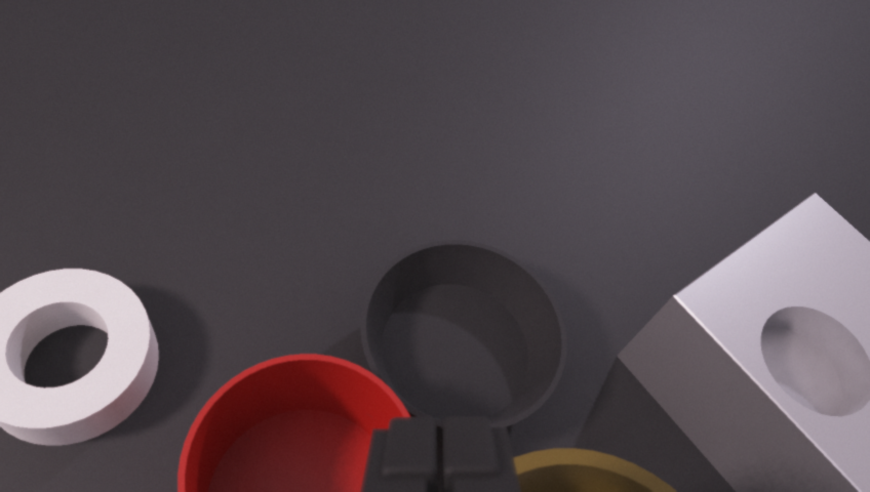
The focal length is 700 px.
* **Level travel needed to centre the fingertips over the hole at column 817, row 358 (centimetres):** 16.0
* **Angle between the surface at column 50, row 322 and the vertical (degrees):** 0
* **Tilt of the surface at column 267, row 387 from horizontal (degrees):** 90
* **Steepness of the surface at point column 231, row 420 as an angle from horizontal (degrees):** 89
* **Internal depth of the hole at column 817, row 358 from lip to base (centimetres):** 1.7
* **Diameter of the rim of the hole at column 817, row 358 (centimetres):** 4.1
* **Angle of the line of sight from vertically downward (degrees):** 33
